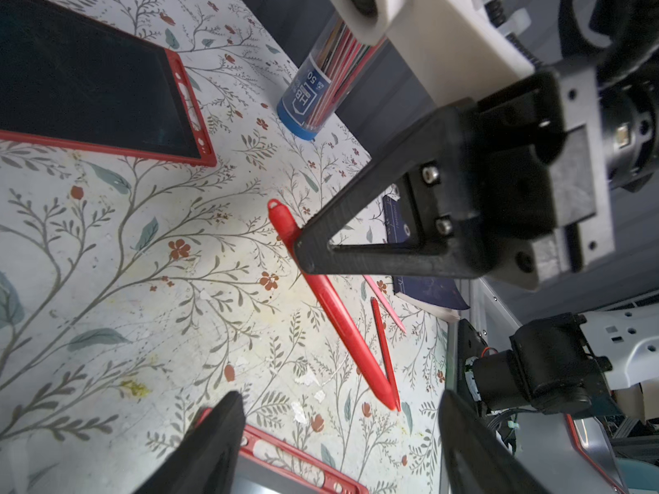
Is distance camera to the spot at pixel <142, 283> smaller than 40cm?
Options: Yes | No
Yes
What distance is the spot at pixel <323, 190> from the camera at?
Options: 20cm | 37cm | 68cm | 11cm
37cm
So how far away from us is the spot at pixel <213, 212> in this picture?
Options: 16cm | 25cm
25cm
Checking: how far is the spot at pixel <424, 434> from my camera right now?
Options: 28cm | 57cm | 14cm | 114cm
28cm
Could you work out the distance between the spot at pixel <424, 434> and the spot at pixel <142, 283>?
Options: 16cm | 29cm | 51cm
29cm
Of the spot at pixel <34, 140> and the spot at pixel <315, 163>, which sits deeper in the scene?
Options: the spot at pixel <315, 163> | the spot at pixel <34, 140>
the spot at pixel <315, 163>
depth from camera for the spot at pixel <39, 215>
Options: 17cm | 77cm | 36cm | 164cm
17cm
